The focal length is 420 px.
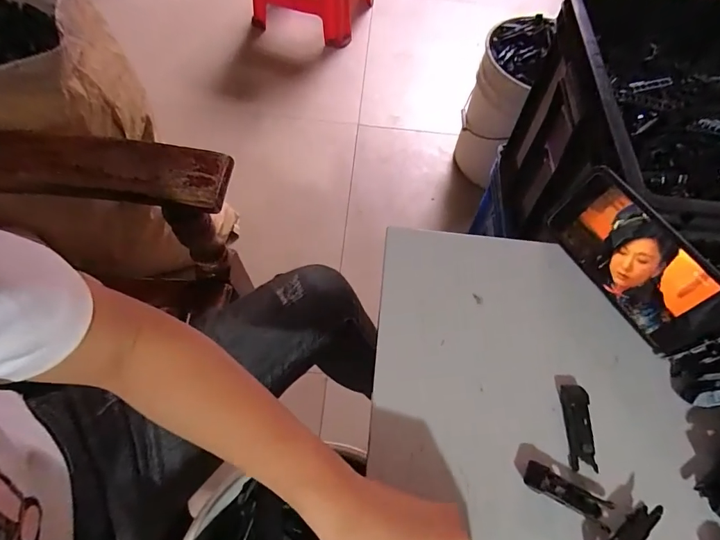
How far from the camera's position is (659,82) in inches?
21.16

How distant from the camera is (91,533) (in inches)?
14.63

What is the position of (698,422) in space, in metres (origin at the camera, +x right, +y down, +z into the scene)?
(0.288, 0.129, 0.339)

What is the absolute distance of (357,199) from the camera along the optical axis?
117.7cm

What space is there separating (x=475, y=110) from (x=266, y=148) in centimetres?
63.1

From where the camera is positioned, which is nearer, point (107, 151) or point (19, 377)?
point (19, 377)

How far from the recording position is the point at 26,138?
1.720 feet

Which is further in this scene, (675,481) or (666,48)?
(666,48)

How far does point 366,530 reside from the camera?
240 millimetres

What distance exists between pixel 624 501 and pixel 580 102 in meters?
0.44

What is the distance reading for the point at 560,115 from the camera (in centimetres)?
61.0

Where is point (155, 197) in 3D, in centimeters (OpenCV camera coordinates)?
(-23.8, -8.5, 49.8)

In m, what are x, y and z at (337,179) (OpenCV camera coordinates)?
(-0.064, -0.260, 1.205)

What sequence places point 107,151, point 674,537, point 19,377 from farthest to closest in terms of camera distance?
point 107,151
point 674,537
point 19,377

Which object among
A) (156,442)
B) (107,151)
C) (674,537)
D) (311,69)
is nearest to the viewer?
(674,537)

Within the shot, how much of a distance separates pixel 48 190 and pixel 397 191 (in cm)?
85.9

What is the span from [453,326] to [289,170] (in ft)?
3.20

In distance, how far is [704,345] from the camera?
0.35m

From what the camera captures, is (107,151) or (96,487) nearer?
(96,487)

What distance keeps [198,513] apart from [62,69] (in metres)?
0.55

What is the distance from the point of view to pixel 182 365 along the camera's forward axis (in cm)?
29.2

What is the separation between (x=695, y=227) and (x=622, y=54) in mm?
324

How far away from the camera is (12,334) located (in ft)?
0.71
